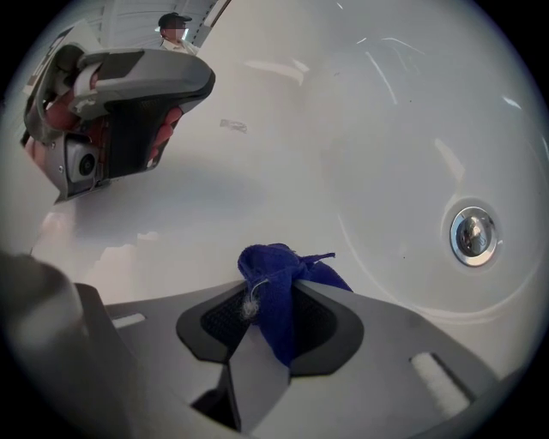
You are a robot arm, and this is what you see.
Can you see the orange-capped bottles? no
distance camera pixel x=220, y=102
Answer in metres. The depth is 0.238 m.
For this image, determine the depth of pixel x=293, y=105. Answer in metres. 0.362 m from the camera.
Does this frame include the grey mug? no
